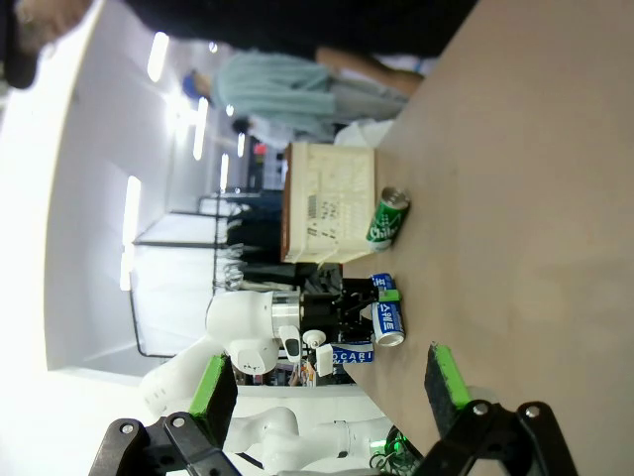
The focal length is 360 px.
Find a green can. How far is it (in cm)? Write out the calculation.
Position in the image: (392, 208)
Edge pixels: (374, 215), (401, 225)
Size in the image = sqrt((401 - 374)^2 + (225 - 215)^2) = 29 px
True size ≈ 5.4 cm
Distance from the camera = focal length * true size / size in the image = 360 * 5.4 / 29 = 67.0 cm
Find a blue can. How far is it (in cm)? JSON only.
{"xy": [353, 352], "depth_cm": 79.5}
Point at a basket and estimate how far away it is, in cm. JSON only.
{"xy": [329, 210], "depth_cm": 81.1}
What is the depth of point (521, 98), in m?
0.303
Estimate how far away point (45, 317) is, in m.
1.863
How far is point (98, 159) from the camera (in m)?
2.489
